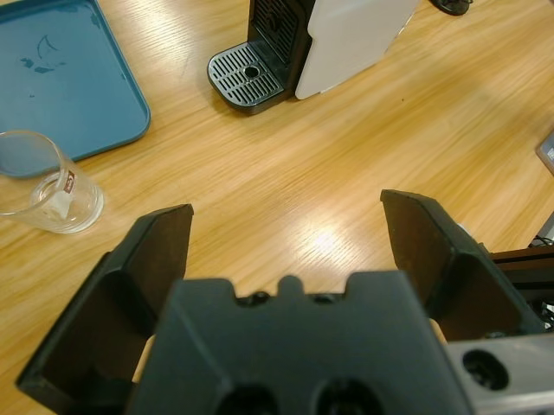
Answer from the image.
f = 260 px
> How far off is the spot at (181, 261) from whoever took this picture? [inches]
4.3 inches
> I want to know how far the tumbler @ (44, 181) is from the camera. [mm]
263 millimetres
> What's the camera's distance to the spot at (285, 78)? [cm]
32.1 centimetres
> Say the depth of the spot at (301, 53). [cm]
28.3 centimetres
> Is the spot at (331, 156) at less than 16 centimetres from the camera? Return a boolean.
False
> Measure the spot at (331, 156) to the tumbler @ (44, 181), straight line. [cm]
33.1 centimetres
